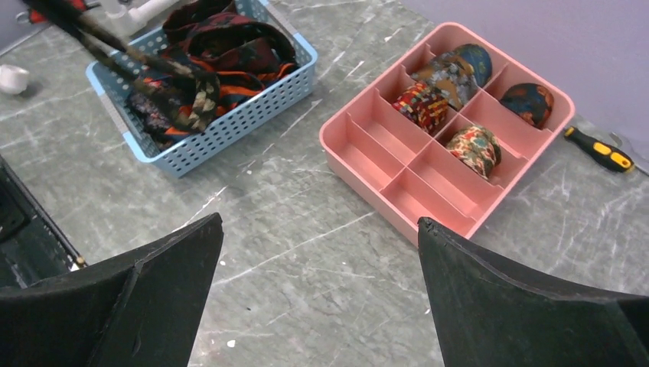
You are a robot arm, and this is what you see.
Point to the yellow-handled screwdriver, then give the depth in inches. column 598, row 149, 20.1 inches
